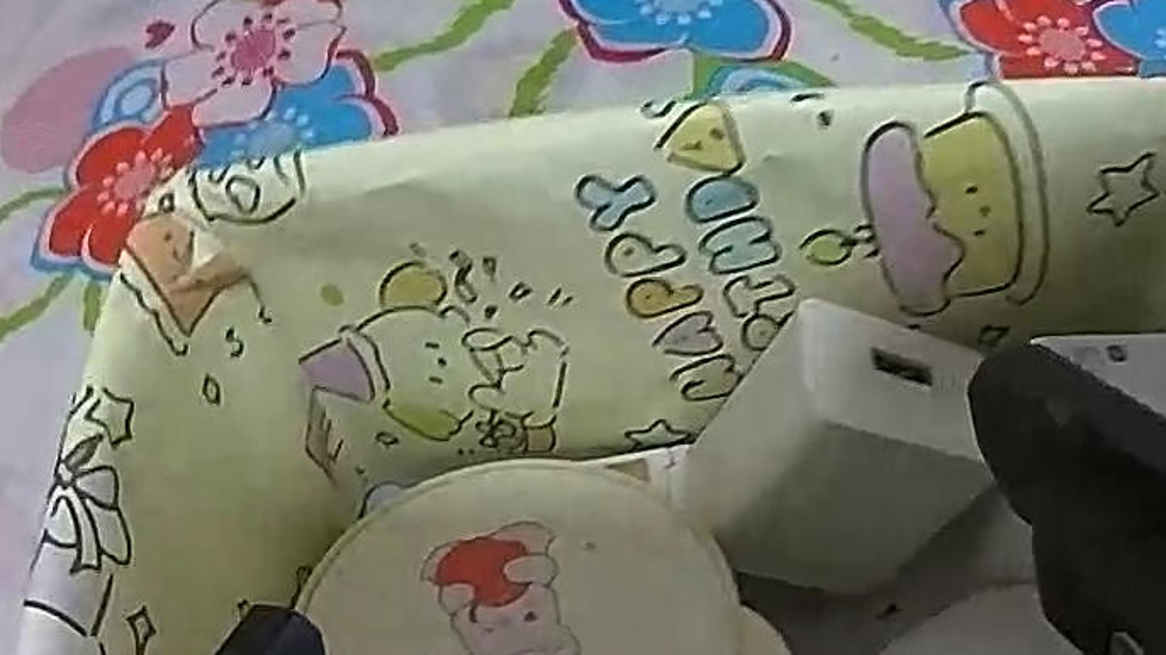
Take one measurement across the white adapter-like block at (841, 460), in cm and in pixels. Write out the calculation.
Real size ≈ 5.2 cm
Edge pixels: (754, 574), (936, 339)
Size in the image = sqrt((936 - 754)^2 + (574 - 339)^2) = 297 px
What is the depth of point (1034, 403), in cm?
8.9
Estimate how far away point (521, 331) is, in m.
0.18
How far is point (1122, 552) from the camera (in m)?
0.07
